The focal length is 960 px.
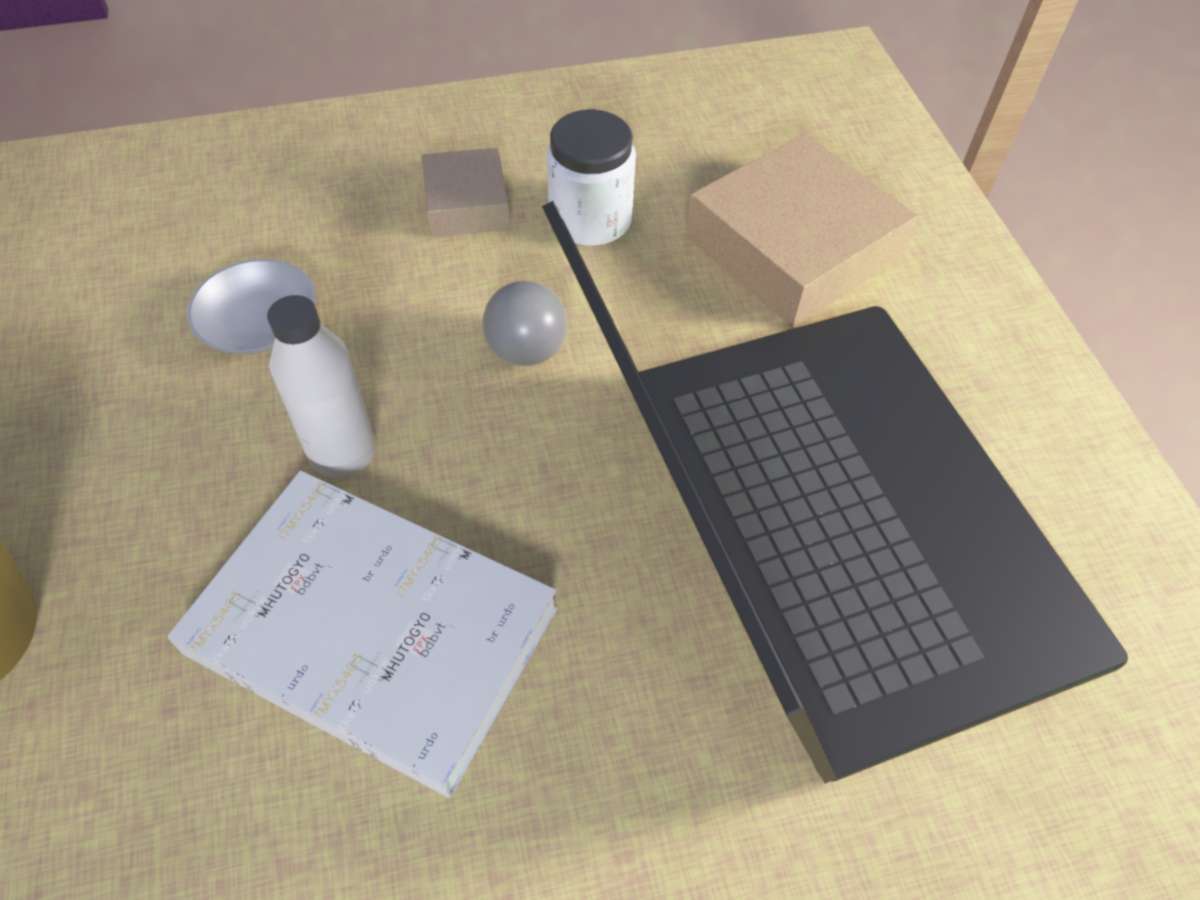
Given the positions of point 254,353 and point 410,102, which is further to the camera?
point 410,102

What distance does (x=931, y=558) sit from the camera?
0.67m

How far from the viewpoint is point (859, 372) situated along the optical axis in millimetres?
757

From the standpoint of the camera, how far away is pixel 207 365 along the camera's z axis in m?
0.76

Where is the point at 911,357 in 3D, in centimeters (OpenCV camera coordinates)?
(25.0, -7.4, 76.7)

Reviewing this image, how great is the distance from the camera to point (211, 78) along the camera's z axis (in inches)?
92.88

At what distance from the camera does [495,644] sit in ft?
1.99

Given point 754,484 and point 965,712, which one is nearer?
point 965,712

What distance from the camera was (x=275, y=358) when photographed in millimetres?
616

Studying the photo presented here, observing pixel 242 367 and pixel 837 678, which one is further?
pixel 242 367

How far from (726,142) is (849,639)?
51.9 cm

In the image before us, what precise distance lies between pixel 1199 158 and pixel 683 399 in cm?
213.9

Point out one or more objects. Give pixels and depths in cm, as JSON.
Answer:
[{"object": "bowl", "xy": [244, 304], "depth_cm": 79.5}, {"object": "box", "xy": [465, 192], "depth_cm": 83.7}]

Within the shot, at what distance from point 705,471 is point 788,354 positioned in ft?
0.44

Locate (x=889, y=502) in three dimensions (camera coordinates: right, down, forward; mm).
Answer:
(209, 38, 691)

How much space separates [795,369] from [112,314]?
561mm

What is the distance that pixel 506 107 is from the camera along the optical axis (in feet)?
3.12

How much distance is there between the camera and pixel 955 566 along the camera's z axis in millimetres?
664
